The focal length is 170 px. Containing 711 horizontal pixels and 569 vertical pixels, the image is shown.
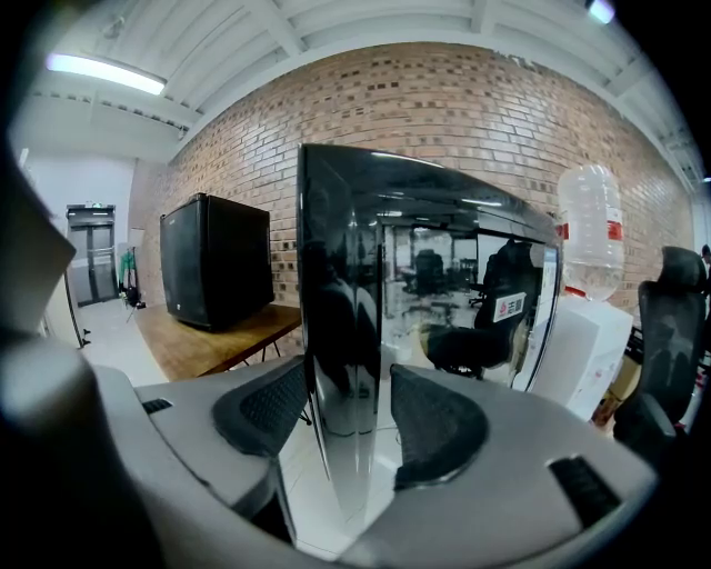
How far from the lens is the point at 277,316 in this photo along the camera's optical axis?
69.3 cm

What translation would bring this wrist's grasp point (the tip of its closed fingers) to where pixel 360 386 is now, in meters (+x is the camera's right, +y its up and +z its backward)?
(0.013, -0.014, 0.014)

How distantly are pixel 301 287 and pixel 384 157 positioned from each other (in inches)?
3.35

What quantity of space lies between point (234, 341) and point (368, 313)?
55.9cm

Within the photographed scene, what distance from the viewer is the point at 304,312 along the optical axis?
82 millimetres

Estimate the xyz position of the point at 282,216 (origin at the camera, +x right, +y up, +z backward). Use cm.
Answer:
(-39.7, 35.4, -90.2)

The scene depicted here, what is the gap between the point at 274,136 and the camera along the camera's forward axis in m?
0.846

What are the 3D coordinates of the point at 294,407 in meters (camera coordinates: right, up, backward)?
(-0.031, -0.073, -0.077)

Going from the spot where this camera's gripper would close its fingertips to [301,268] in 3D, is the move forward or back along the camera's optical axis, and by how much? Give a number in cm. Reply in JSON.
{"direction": "back", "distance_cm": 2.7}

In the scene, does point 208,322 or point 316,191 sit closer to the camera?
point 316,191

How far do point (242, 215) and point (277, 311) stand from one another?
46.1 cm

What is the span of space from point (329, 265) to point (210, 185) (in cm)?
174.8

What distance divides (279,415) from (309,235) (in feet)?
0.294

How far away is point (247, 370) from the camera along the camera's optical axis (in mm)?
66

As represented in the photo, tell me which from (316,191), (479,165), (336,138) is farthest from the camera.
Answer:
(336,138)

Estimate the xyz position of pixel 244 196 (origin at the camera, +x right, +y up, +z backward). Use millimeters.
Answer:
(-728, 556, -972)

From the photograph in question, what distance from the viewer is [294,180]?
849 mm

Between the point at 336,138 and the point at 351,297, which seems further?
the point at 336,138

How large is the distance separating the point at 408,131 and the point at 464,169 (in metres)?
0.329

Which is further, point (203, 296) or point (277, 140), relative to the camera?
point (277, 140)

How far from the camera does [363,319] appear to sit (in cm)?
8.7

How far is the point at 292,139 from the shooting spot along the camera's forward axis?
0.816m

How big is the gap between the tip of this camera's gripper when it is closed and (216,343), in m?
0.543

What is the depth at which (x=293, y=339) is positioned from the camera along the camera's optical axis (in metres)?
0.999

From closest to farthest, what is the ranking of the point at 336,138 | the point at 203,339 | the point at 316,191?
the point at 316,191 < the point at 203,339 < the point at 336,138

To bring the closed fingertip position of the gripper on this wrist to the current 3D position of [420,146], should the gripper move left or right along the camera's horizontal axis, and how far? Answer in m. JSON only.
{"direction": "right", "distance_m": 0.336}

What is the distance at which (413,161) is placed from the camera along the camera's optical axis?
3.39 inches
